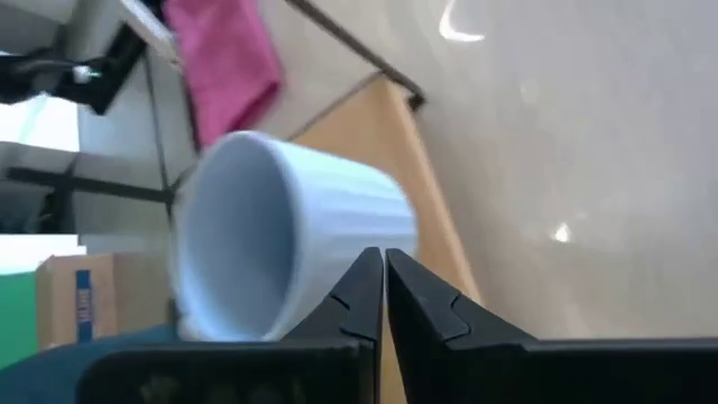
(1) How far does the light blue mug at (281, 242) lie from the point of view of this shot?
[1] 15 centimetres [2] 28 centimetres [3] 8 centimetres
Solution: 1
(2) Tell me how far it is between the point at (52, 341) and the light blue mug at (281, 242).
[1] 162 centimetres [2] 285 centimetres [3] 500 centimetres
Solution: 2
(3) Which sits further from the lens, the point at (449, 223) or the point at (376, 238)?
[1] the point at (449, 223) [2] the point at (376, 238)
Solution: 1
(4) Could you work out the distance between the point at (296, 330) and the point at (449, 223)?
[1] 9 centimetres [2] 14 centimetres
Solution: 2
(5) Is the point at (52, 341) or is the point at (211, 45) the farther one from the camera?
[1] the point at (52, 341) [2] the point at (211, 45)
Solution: 1
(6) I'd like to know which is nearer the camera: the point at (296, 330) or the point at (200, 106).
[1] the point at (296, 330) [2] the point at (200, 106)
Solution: 1
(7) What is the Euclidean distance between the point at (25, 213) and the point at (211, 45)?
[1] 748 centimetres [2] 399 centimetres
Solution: 2
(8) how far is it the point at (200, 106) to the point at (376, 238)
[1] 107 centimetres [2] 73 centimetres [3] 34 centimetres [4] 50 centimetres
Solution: 3
